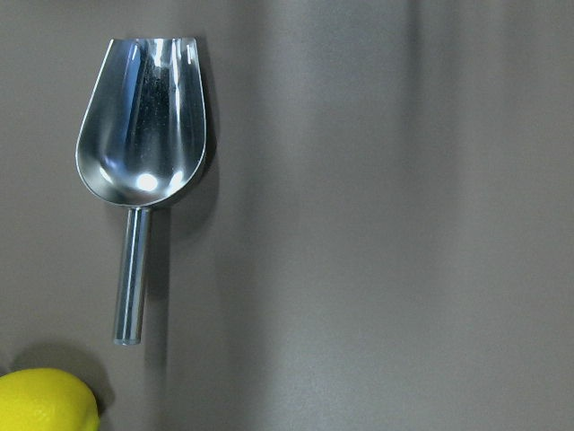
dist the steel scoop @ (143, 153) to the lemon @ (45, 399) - 19.3cm
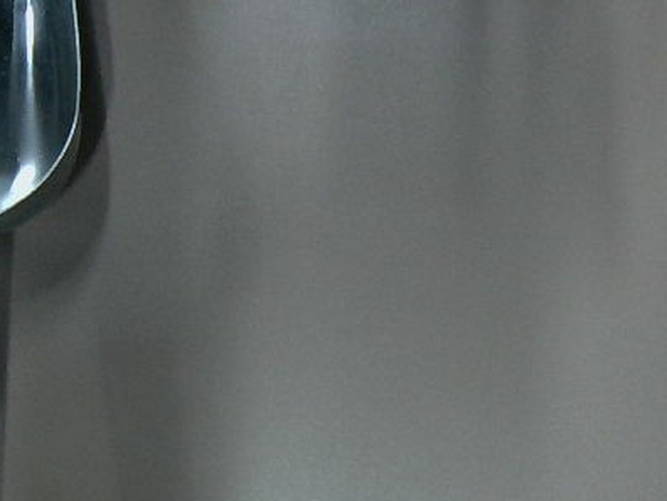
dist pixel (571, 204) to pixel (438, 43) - 8.8cm
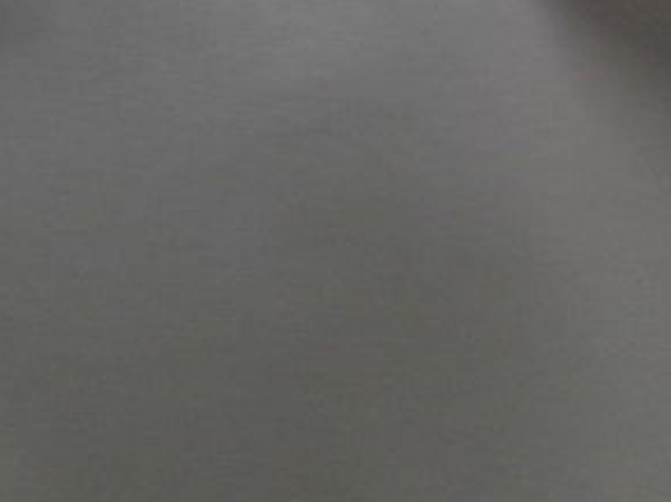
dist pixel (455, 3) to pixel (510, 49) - 1.9cm
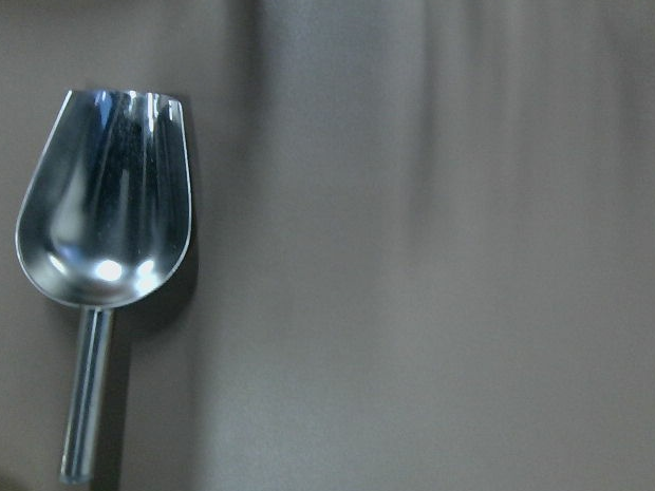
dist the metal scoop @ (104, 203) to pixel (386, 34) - 22.2cm
